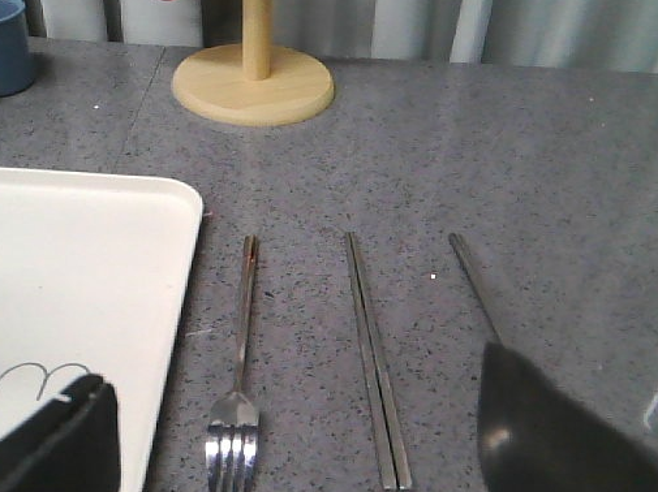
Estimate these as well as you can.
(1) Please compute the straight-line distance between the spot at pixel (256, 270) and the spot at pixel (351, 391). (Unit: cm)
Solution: roughly 10.5 centimeters
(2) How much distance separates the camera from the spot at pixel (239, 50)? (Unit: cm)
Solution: roughly 62.3 centimeters
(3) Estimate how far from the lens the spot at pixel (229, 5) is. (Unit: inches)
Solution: roughly 26.1 inches
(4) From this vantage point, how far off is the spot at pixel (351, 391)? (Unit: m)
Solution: roughly 0.337 meters
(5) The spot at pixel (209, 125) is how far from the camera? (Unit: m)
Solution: roughly 0.534 meters
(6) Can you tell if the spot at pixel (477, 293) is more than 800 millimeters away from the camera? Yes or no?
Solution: no
